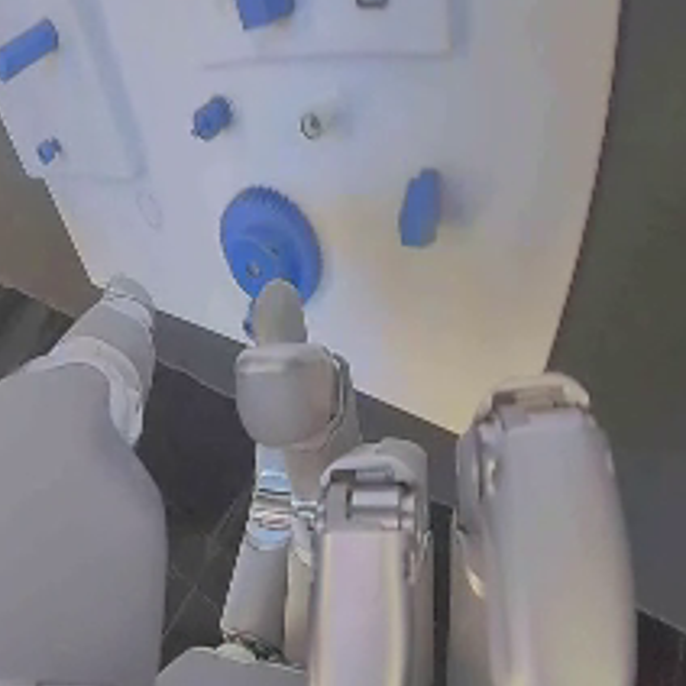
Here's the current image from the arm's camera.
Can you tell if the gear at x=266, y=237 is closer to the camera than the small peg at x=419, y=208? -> no
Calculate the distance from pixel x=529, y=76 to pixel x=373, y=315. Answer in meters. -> roughly 0.122 m
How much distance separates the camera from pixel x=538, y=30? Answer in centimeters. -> 12.4 cm or so.
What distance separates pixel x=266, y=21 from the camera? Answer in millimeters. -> It's roughly 136 mm from the lens.
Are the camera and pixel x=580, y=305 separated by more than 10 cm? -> yes
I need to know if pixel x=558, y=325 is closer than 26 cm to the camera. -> yes
